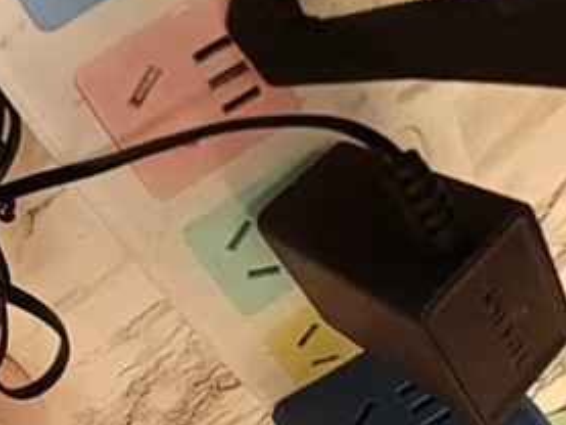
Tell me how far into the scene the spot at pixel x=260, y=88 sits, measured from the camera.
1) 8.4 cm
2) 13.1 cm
2)
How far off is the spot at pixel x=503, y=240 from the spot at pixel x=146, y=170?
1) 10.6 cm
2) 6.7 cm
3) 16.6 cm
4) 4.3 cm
2)
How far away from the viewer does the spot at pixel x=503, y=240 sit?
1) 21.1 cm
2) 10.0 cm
2)
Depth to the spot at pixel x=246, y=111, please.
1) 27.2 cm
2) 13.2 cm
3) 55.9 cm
2)
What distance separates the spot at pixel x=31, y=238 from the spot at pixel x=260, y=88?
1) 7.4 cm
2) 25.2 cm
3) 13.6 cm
1)
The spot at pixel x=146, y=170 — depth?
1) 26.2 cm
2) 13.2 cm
2)
